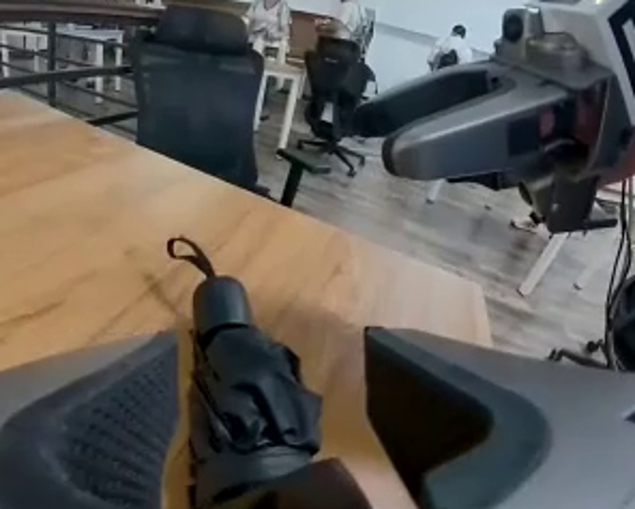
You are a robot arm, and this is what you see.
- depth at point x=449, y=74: 19.7 cm
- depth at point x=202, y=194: 39.7 cm
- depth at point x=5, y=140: 33.8 cm
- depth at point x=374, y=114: 20.4 cm
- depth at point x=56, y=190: 30.4 cm
